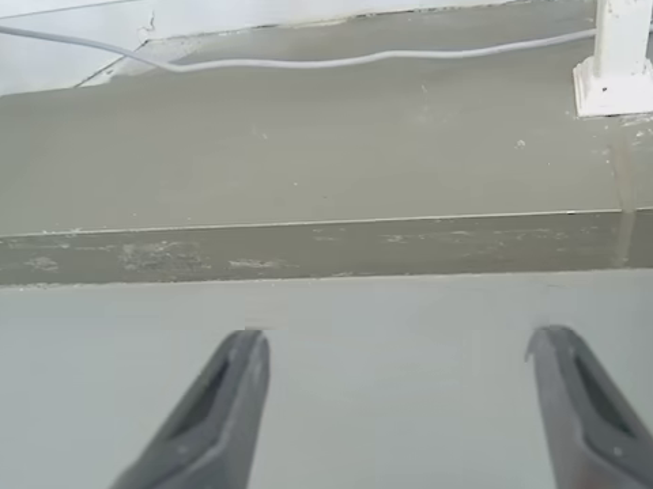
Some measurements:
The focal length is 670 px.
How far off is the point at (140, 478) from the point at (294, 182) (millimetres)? 555 millimetres.
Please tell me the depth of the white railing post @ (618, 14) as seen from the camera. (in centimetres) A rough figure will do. 54 centimetres.
